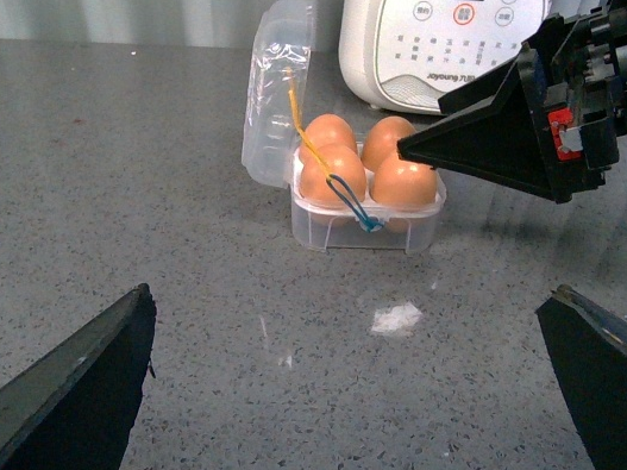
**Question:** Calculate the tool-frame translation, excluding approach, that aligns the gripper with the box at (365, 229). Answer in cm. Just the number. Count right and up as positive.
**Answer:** 2.9, -9.4

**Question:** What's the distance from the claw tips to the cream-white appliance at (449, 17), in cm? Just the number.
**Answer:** 39.6

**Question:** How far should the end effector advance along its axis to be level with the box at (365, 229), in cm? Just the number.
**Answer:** 17.3

